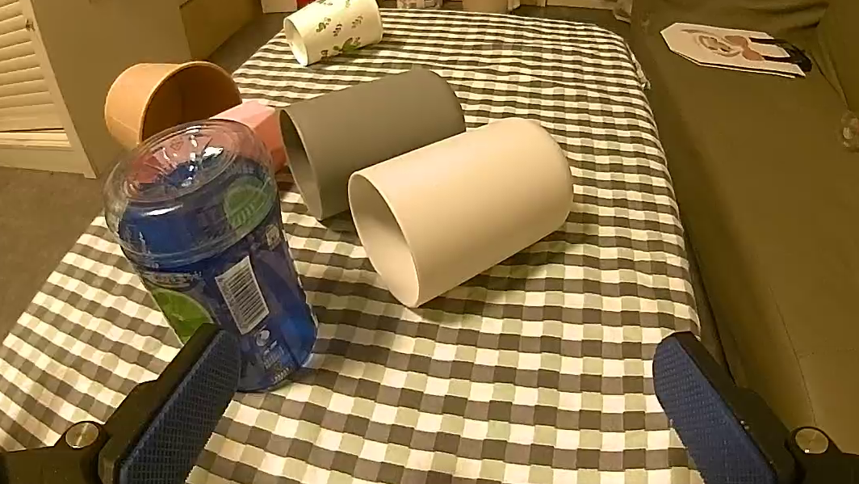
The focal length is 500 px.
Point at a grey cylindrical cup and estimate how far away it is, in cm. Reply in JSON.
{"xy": [338, 134], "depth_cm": 26.4}
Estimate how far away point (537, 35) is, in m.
0.518
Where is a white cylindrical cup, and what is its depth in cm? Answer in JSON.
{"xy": [437, 214], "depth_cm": 21.6}
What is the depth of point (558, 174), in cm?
24.7
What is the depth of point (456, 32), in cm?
52.4
